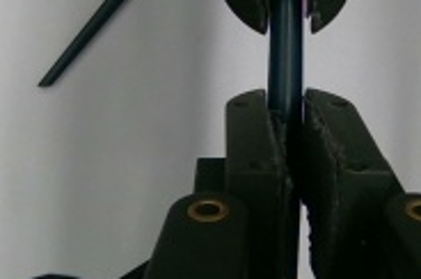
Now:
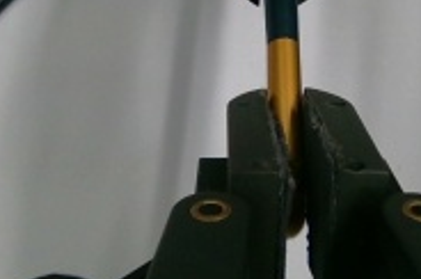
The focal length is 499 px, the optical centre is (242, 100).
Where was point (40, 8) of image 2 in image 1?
[93, 71]
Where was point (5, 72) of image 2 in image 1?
[67, 134]
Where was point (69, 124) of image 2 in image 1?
[128, 182]
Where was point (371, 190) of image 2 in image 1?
on the gripper
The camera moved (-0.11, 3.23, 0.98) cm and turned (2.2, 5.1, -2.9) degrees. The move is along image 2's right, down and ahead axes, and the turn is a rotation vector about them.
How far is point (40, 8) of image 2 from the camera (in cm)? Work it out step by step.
Same point in image 1: (93, 71)
Lens distortion: small
Without the rotation = (93, 71) rotated by (-2.2, -5.1, 2.9) degrees = (45, 81)
Parallax in y = 81 − 8 = 73 px
Pixels from centre = 81 − 100 = -19 px
Depth = (focal length × move down − pixels from centre × move ahead) / parallax = (499 × 3.23 − (-19) × 0.98) / 73 = (1611.77 − (-18.62)) / 73 = 1630.39 / 73 = 22.3 cm
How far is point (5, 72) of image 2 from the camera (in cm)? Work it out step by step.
Same point in image 1: (67, 134)
Lens distortion: small
Without the rotation = (67, 134) rotated by (-2.2, -5.1, 2.9) degrees = (13, 144)
Parallax in y = 144 − 72 = 72 px
Pixels from centre = 144 − 100 = 44 px
Depth = (focal length × move down − pixels from centre × move ahead) / parallax = (499 × 3.23 − 44 × 0.98) / 72 = (1611.77 − 43.12) / 72 = 1568.65 / 72 = 21.8 cm
